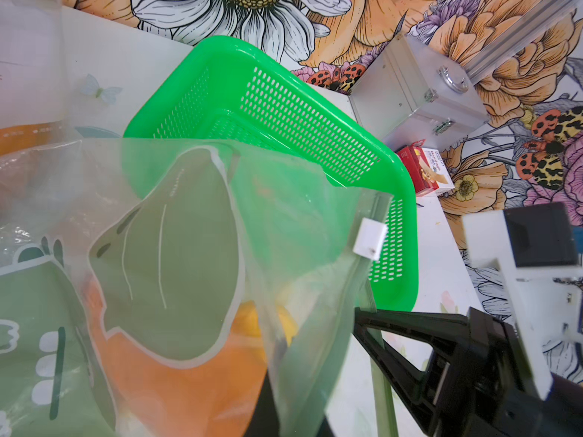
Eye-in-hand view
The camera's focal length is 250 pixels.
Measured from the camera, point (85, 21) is 34.6cm away.
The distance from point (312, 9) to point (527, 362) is 50.6cm.
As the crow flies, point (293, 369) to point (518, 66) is 80.0cm.
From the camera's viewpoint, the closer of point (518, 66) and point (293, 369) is point (293, 369).
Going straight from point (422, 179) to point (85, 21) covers 65.1cm.
